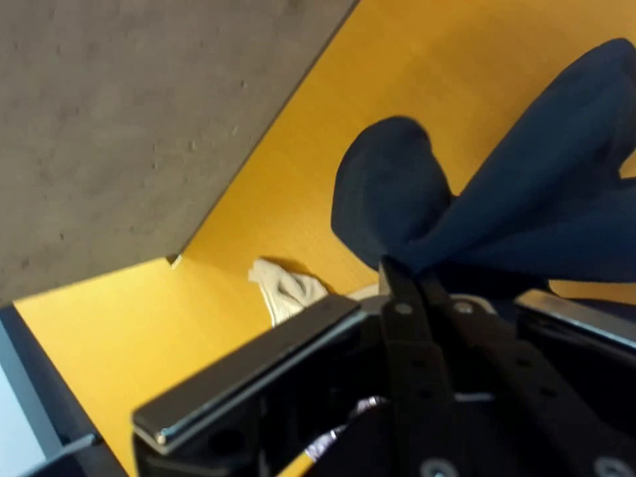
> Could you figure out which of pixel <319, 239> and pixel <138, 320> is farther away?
pixel <138, 320>
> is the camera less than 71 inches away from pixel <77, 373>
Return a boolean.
true
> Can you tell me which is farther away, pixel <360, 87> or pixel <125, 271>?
pixel <125, 271>
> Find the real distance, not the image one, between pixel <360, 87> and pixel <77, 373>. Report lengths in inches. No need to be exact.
34 inches
